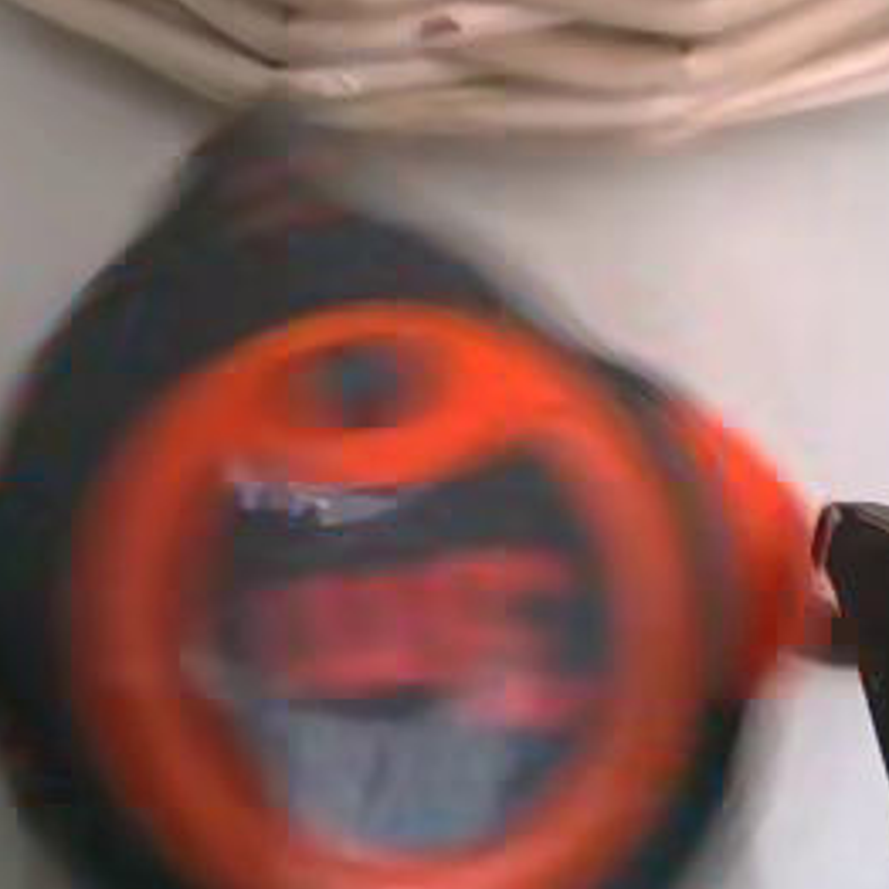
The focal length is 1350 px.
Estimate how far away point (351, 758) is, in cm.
7.5
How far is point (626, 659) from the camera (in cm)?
8.1
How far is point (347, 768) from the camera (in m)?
0.07
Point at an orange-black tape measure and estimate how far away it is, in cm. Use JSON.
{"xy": [374, 636], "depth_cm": 7.7}
